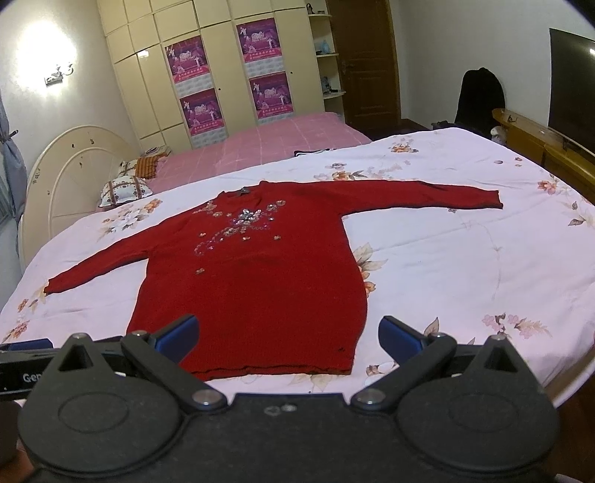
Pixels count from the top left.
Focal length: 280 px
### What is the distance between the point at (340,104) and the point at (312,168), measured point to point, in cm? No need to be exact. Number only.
291

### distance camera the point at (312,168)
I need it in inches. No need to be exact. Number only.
32

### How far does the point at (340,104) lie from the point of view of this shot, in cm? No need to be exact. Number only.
314

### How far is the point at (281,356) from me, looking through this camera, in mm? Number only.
354

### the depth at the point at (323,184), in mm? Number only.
694

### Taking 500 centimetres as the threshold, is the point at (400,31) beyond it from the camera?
No.

